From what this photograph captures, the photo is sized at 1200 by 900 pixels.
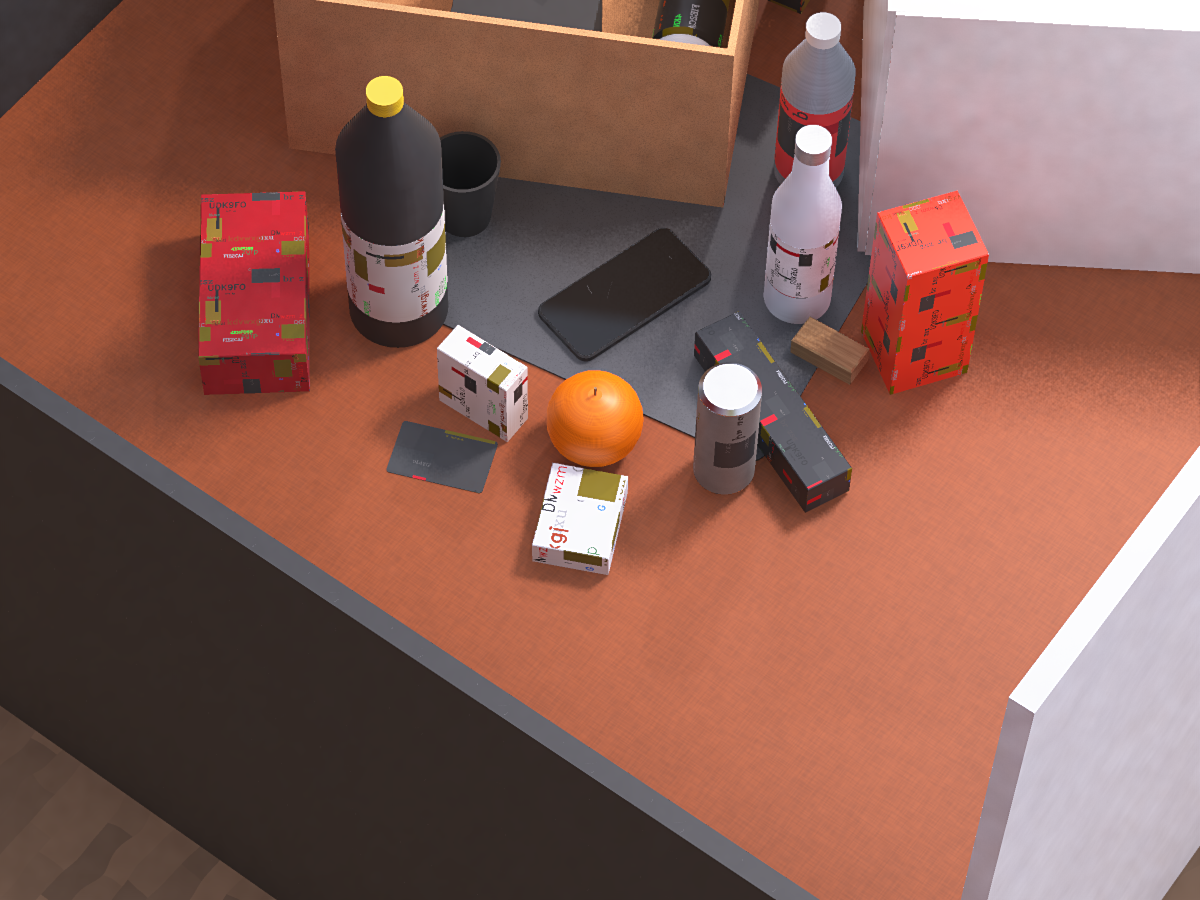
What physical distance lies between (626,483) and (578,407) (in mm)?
78

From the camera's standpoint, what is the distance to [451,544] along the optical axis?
9.738 ft

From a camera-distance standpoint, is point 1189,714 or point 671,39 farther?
point 671,39

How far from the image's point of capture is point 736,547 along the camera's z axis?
2.970 m

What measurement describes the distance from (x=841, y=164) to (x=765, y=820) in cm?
64.3

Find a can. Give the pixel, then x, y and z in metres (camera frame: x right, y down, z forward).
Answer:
[727, 428], at (0.106, -0.018, 2.899)

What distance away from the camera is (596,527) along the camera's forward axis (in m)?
2.946

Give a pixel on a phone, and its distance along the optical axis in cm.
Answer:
(624, 294), 309.3 cm

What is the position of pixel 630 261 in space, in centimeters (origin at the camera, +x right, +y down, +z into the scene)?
(2.7, -16.8, 311.2)

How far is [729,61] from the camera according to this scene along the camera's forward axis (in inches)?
117.12

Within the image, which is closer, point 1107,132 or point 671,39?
point 1107,132

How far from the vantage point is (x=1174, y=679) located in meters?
2.730

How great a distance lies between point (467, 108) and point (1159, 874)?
39.00 inches

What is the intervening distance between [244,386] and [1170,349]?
0.815m

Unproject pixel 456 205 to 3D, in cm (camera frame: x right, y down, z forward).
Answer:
(-12.7, -21.6, 308.1)

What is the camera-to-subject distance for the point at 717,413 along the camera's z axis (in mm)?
2884

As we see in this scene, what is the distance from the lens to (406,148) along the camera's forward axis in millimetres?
2859

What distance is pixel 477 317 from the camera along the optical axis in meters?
3.088

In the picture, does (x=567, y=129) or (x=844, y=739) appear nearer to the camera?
(x=844, y=739)
